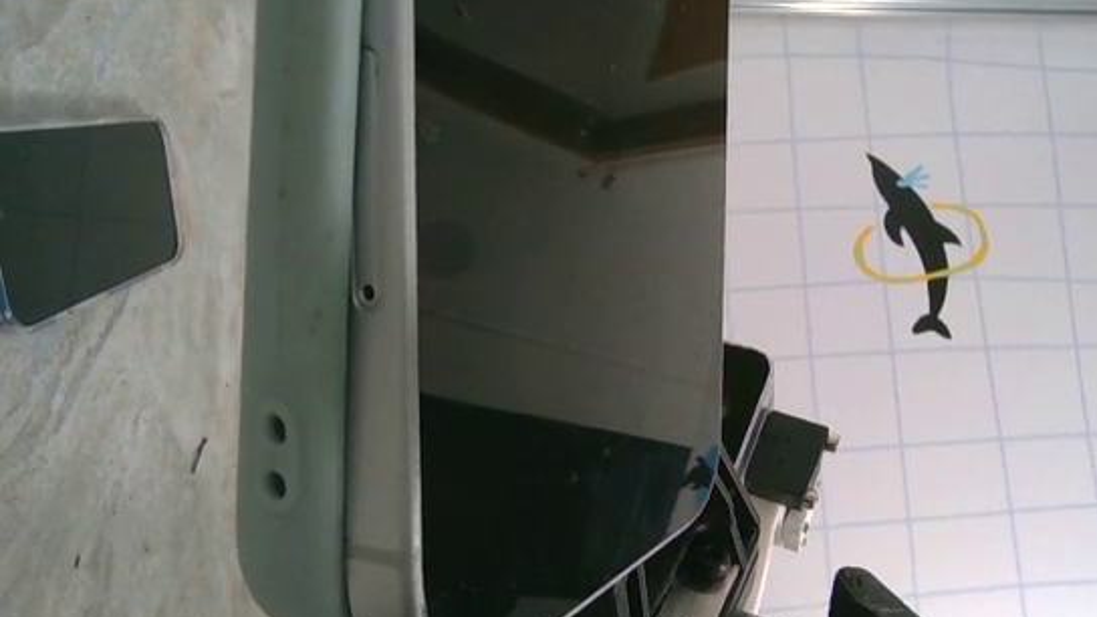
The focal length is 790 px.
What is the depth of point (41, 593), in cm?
30.9
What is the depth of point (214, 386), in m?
0.473
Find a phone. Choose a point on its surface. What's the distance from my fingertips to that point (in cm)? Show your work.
Where the fingertips would meet: at (654, 614), depth: about 9.6 cm
Phone: at (87, 196), depth: about 32.5 cm
Forward = object depth - fingertip depth = 32.5 - 9.6 = 22.9 cm
Right of the fingertips: about -23.3 cm
Down from the fingertips: about -9.4 cm
Total distance = sqrt(forward^2 + right^2 + down^2) = sqrt(22.9^2 + (-23.3)^2 + (-9.4)^2) = 34.0 cm
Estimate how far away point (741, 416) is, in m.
0.199
